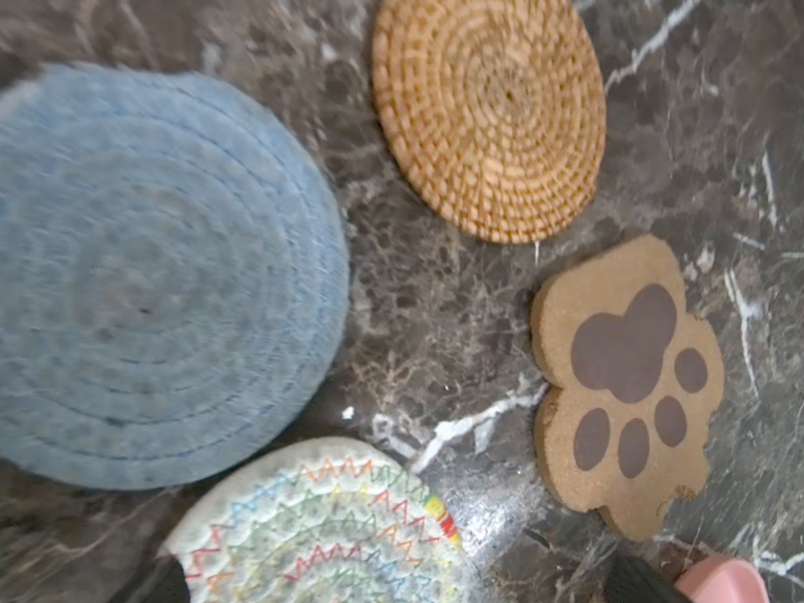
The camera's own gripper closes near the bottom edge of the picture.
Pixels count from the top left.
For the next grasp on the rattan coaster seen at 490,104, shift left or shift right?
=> Right
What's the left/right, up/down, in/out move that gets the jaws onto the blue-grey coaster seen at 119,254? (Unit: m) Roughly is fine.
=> 0.07 m to the left, 0.06 m up, 0.05 m forward
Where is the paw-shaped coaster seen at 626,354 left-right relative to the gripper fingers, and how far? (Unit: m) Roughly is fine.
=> 0.10 m to the right
